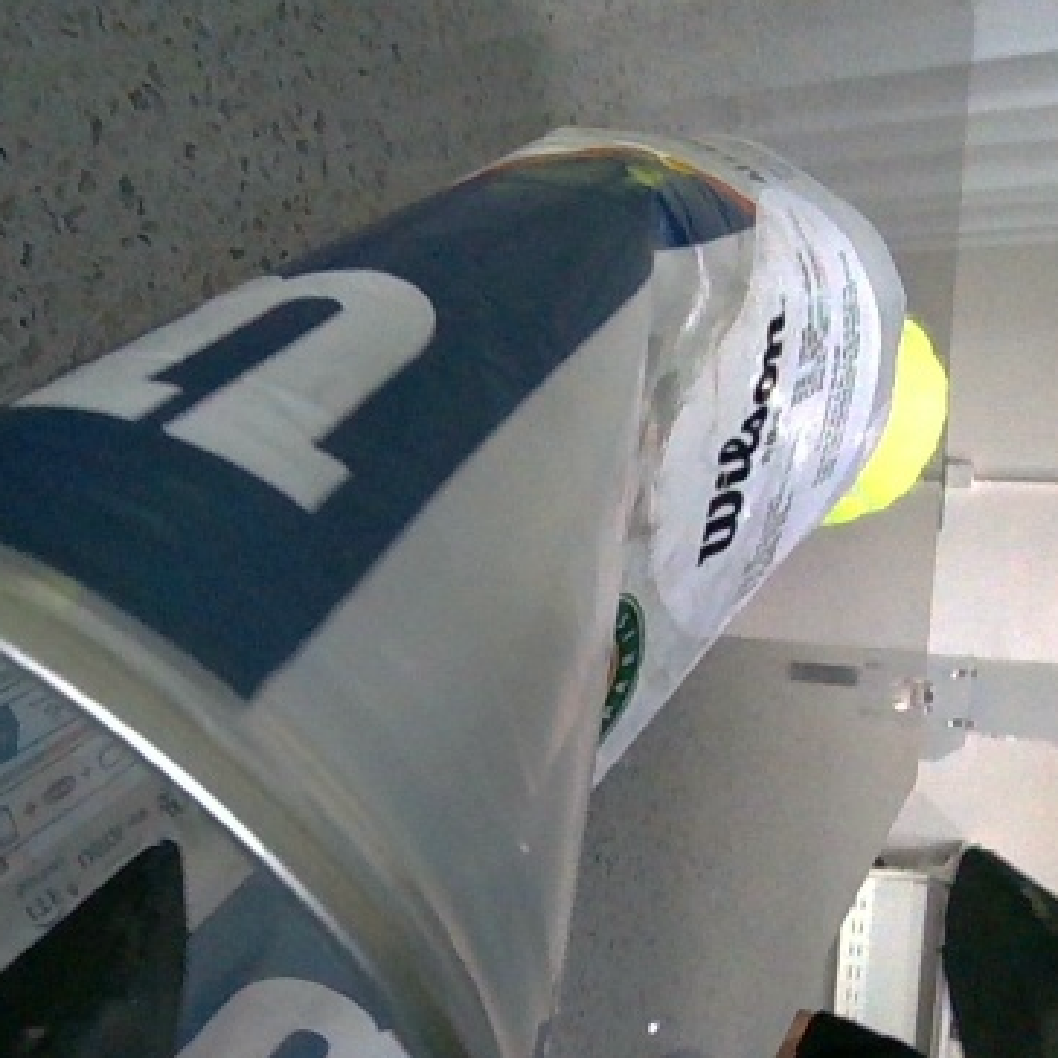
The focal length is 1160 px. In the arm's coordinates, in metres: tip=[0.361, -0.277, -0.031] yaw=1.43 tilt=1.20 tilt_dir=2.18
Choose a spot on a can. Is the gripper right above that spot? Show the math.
Can: at (390, 518)
Spot straight below the gripper: (82, 873)
Gap right in the image ≈ -0.033 m, after correcting for the viewing angle (in raw pixels, the point is right of the landing spot)
Gap up in the image ≈ 0.026 m
Image right, in the arm's axes = (cos(yaw), sin(yaw)) = (cos(1.43), sin(1.43)) = (0.140, 0.990)
Image up, in the arm's axes = (-sin(yaw), cos(yaw)) = (-0.990, 0.140)
Move = gap right × image right + gap up × image up = -0.033 × (0.140, 0.990) + 0.026 × (-0.990, 0.140) = (-0.030, -0.029) m
Goal = tip + move = (0.361, -0.277) + (-0.030, -0.029) = (0.331, -0.306) m
Length of the move = √((-0.030)² + (-0.029)²) = 0.042 m
Lined up (within 0.02 m)? 0.042 ≥ 0.02, so no
